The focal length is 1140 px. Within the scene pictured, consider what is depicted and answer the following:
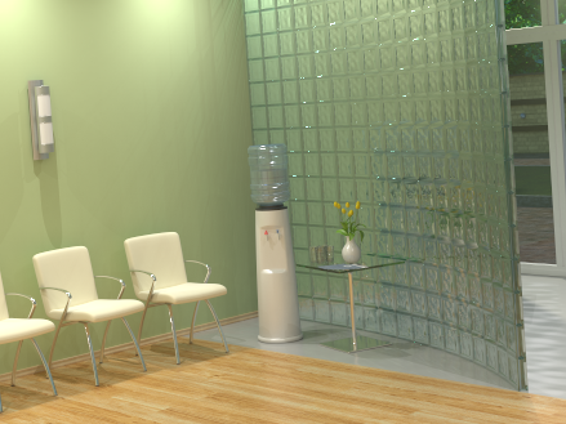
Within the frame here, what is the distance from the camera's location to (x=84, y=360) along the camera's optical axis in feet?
28.1

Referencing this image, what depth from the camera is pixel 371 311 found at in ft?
29.4

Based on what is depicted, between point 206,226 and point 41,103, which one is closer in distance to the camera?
point 41,103

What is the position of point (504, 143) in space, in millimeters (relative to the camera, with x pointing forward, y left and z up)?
(6941, -1320, 413)

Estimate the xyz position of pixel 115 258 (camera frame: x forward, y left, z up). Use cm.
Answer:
(877, 129, -36)

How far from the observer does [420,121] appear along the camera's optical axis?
26.7ft

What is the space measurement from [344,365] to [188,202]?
82.3 inches

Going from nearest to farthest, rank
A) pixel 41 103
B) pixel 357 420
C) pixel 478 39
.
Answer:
pixel 357 420
pixel 478 39
pixel 41 103

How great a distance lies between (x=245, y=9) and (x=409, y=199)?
2390 millimetres

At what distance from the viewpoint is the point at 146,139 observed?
8964 mm

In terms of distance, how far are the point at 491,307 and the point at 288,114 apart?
2.74m

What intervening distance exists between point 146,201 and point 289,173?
127 centimetres

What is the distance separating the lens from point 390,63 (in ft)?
27.6

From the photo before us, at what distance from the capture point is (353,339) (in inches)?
338

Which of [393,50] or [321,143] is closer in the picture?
[393,50]

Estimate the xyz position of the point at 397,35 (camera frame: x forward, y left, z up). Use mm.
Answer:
(8291, -828, 1279)

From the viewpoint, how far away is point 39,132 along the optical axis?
8.11 meters

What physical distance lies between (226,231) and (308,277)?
2.59 feet

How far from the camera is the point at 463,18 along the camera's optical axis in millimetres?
7435

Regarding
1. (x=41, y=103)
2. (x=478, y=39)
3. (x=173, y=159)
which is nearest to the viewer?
(x=478, y=39)

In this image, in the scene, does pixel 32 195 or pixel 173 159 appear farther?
pixel 173 159

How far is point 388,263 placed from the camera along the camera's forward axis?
8.37 meters

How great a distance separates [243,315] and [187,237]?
92 centimetres
